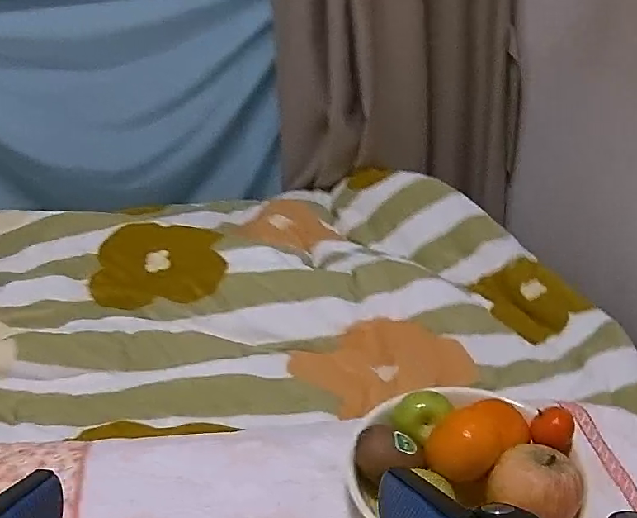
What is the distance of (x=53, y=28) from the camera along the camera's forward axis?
1399 millimetres

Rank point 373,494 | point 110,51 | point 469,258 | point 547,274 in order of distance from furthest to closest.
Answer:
1. point 110,51
2. point 469,258
3. point 547,274
4. point 373,494

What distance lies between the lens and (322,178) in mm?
1515

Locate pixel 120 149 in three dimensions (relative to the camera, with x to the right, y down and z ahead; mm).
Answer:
(-521, -301, 1574)

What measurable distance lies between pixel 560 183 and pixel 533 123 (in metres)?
0.183

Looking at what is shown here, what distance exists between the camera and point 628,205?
121.1 centimetres

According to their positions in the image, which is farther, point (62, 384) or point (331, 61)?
point (331, 61)

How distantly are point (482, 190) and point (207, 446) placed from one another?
1.349 metres

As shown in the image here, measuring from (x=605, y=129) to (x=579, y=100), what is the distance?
11.3cm

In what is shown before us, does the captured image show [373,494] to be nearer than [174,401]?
Yes

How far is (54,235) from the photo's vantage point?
3.907 ft

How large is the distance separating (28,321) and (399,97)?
970mm

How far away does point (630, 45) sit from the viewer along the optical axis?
1.116 metres

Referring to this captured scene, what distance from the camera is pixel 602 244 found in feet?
4.302

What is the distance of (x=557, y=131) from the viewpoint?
1425 mm

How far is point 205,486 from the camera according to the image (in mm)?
456

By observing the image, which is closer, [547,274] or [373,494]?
[373,494]

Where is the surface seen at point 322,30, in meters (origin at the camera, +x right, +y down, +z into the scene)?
(0.022, -0.526, 1.357)

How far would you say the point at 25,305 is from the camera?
1005 mm

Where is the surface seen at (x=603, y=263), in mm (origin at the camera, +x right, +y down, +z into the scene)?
(663, -6, 1320)

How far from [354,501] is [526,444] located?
139mm

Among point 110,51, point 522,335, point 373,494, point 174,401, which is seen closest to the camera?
point 373,494

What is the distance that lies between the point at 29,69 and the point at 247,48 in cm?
57.3
